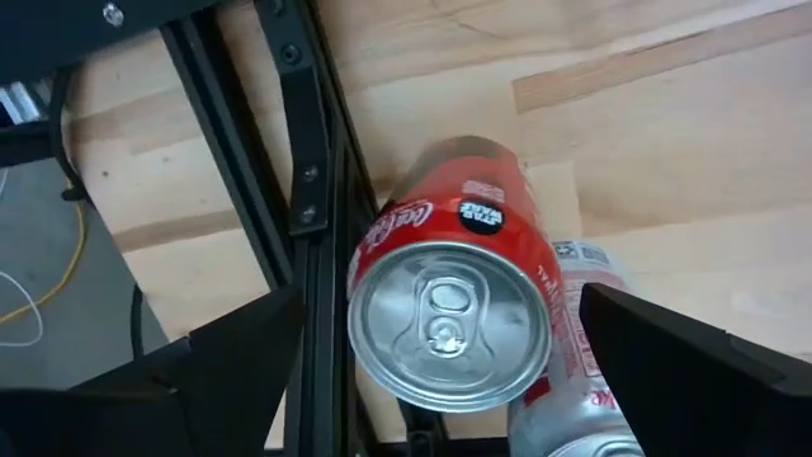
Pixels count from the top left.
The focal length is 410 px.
The up/down offset of the can near (454, 274) from the tool axis, in the gripper frame, is 9 millimeters up.
The lateral move that lines the hand up with the can near (454, 274) is 2 millimeters right.
